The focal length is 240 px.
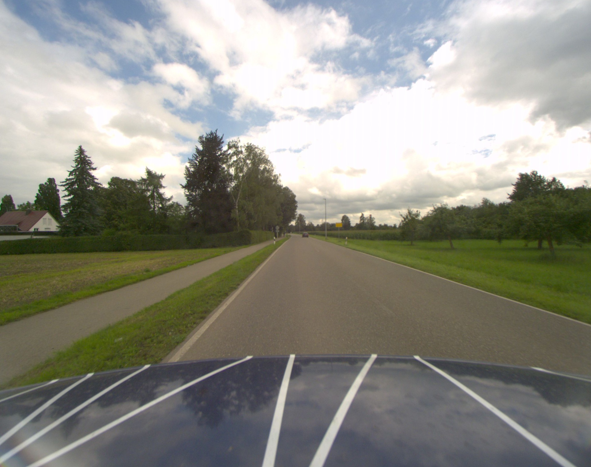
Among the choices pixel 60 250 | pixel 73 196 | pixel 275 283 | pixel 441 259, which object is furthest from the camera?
pixel 73 196

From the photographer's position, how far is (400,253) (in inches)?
717

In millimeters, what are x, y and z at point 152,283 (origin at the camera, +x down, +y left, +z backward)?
(2238, 6420, -10728)

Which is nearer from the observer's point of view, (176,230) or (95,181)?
(176,230)

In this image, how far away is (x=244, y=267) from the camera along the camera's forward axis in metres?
11.1

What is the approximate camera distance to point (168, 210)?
50.6m

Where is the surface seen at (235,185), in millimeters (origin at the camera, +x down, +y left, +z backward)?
(-9269, 11691, -46911)

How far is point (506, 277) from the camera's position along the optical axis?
9147 mm

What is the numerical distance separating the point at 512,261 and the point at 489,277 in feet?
33.8

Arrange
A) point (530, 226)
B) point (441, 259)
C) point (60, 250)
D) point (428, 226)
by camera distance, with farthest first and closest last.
point (60, 250) > point (428, 226) > point (530, 226) > point (441, 259)

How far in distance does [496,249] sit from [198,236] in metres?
40.9

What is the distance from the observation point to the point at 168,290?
9169 mm

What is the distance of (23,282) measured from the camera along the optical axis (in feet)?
43.0

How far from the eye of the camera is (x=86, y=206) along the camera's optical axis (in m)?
53.1

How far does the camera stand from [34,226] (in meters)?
59.4

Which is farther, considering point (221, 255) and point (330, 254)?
point (221, 255)

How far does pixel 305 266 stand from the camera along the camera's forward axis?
11.0 metres

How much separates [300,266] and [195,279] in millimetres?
4917

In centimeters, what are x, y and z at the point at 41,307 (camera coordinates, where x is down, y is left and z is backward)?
(230, 786, -739)

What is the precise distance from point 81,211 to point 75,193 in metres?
4.12

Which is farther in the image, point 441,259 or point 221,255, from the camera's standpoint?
point 221,255

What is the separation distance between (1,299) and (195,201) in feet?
113

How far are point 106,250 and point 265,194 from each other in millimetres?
31154
